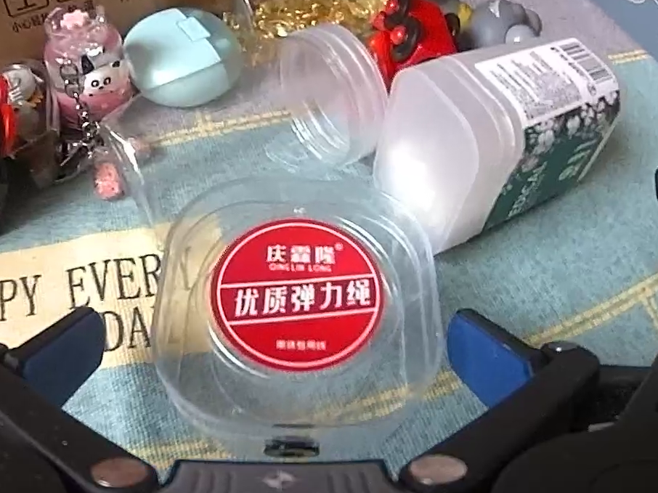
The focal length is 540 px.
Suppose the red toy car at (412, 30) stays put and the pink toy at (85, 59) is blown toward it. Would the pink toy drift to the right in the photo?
yes

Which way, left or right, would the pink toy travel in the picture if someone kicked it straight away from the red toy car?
left

